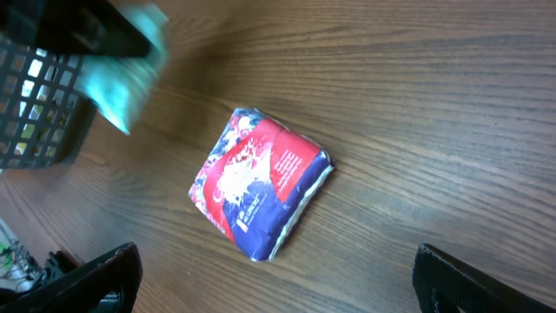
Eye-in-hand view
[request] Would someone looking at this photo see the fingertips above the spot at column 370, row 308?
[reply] Yes.
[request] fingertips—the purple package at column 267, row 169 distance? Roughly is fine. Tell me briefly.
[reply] 8 inches in a straight line.
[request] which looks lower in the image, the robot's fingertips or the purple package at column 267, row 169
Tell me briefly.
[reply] The robot's fingertips are lower in the image.
